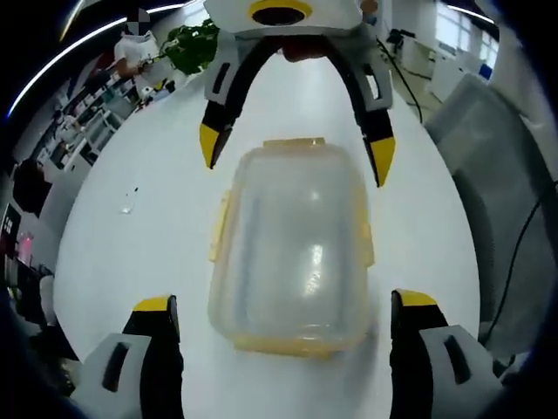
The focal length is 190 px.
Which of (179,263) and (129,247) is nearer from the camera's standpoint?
(179,263)

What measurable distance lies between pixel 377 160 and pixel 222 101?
0.130 metres

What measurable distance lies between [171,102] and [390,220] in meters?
0.765

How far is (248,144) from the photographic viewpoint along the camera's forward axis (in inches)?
11.41

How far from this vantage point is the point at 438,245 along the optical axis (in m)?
0.165

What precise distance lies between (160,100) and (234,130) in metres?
0.629

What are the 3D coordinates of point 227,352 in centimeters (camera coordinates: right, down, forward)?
(-5.9, 15.0, 14.7)

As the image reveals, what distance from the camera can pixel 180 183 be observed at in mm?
272

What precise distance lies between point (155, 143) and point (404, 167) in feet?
1.758

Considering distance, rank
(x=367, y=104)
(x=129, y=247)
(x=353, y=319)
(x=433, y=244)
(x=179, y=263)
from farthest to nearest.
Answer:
1. (x=129, y=247)
2. (x=179, y=263)
3. (x=433, y=244)
4. (x=353, y=319)
5. (x=367, y=104)

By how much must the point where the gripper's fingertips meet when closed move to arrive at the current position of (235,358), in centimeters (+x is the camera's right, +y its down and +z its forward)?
(-4.8, 10.4, 1.9)

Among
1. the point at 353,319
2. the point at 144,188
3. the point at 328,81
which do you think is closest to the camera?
the point at 353,319

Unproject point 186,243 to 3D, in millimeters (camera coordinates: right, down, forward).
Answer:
(-128, 43, 217)

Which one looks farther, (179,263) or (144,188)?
(144,188)

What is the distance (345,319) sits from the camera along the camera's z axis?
0.145 meters

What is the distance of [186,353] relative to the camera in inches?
5.73

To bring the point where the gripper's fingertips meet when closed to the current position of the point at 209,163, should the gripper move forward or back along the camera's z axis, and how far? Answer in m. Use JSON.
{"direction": "forward", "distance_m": 0.039}

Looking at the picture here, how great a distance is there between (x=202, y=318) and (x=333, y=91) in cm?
48.4

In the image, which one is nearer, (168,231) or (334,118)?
(168,231)

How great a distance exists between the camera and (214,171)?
27.1cm

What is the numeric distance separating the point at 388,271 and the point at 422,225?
77 mm

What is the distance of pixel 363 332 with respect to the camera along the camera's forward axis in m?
0.140

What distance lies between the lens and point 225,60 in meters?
0.098

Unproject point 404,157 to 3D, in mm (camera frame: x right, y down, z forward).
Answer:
(187, -82, 235)

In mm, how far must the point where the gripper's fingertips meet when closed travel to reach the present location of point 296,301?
51

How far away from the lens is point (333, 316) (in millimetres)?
147

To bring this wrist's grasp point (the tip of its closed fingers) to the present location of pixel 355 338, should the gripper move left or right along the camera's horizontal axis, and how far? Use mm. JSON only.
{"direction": "right", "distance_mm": 72}
